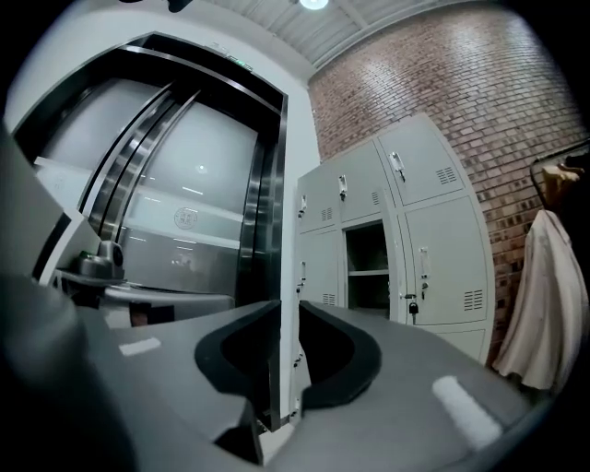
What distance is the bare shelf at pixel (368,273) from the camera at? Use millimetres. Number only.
521
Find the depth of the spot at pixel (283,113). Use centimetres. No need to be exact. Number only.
118
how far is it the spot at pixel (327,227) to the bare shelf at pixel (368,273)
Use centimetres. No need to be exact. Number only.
31
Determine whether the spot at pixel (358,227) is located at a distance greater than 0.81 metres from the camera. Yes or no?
No
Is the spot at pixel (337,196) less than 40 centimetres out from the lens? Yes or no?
No
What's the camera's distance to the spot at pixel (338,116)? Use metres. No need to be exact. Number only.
1.40
